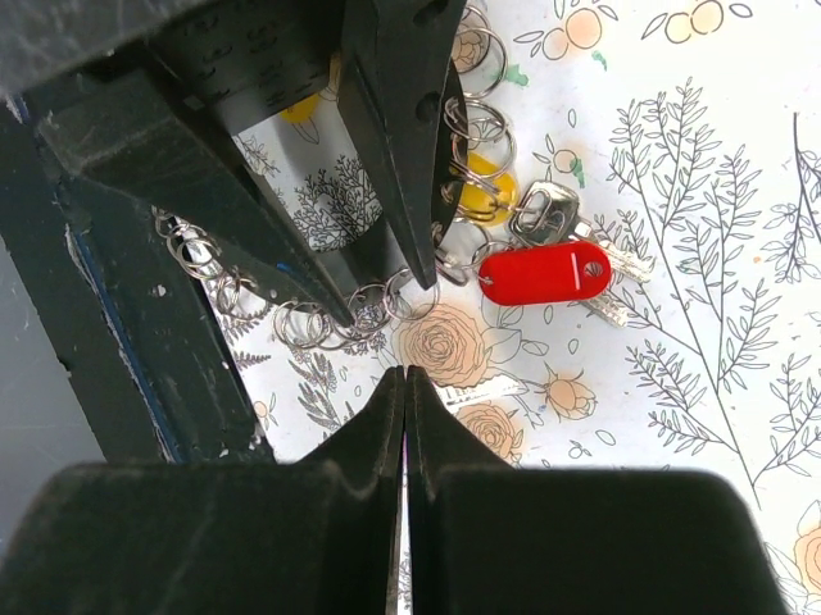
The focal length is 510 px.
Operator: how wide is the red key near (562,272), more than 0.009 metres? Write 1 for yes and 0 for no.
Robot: 1
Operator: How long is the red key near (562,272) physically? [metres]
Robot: 0.047 metres
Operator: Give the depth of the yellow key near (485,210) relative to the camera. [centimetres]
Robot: 19.3 centimetres
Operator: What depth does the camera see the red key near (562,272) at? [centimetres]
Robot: 18.3 centimetres
